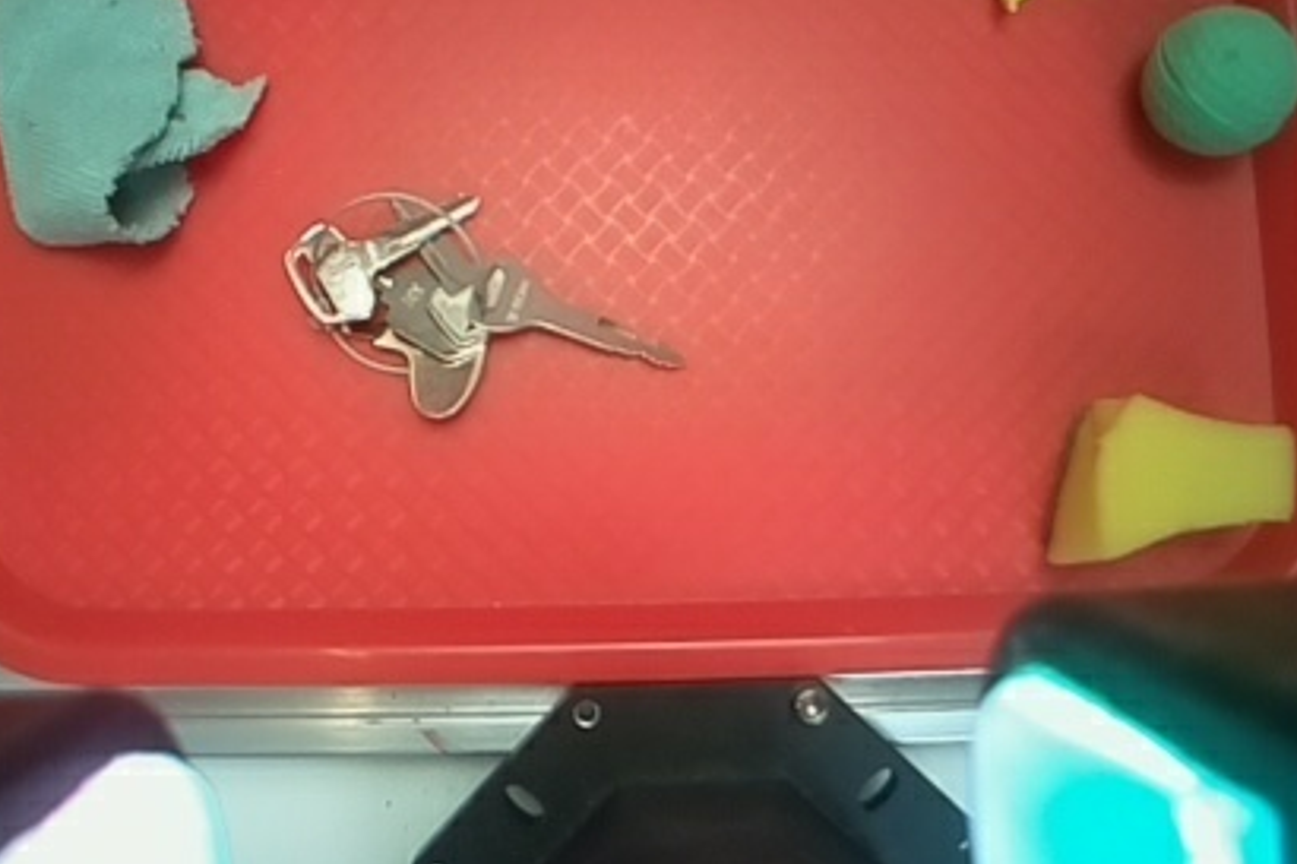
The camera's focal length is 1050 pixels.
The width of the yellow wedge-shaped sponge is 4 centimetres.
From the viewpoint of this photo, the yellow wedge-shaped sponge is 28 centimetres away.
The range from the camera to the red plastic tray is 30 centimetres.
